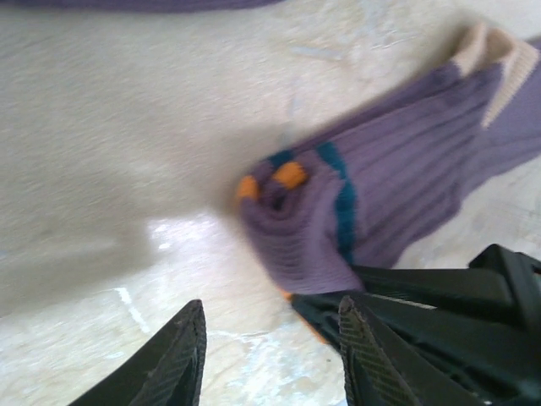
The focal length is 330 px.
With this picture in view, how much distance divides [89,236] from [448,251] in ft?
0.784

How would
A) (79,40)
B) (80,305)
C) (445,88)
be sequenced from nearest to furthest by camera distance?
(79,40)
(80,305)
(445,88)

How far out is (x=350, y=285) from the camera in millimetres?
129

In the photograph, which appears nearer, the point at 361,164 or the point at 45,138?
the point at 45,138

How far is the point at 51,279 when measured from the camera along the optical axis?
0.306 ft

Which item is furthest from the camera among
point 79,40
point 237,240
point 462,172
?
point 462,172

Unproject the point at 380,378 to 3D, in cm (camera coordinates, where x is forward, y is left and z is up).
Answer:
(6.5, -2.3, -3.5)

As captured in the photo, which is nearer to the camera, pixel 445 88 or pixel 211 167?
pixel 211 167

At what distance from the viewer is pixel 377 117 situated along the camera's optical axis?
0.147 m

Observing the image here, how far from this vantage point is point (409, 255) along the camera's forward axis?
20.9 centimetres

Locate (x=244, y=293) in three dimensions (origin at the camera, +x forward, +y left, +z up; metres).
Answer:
(0.139, 0.009, -0.039)

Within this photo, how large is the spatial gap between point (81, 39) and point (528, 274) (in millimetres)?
180

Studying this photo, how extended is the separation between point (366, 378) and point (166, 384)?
44mm

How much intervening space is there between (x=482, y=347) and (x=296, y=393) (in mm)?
117

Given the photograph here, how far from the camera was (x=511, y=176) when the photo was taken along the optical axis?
0.263 m

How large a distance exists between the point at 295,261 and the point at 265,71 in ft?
0.212

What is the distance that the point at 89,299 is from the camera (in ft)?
0.333

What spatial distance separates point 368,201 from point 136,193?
103 mm

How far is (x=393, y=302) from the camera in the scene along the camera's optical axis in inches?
4.86

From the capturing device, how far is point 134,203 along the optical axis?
0.326 ft

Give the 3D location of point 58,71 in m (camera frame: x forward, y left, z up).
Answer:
(0.078, 0.050, 0.031)

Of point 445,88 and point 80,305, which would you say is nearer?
point 80,305

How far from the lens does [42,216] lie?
87 mm
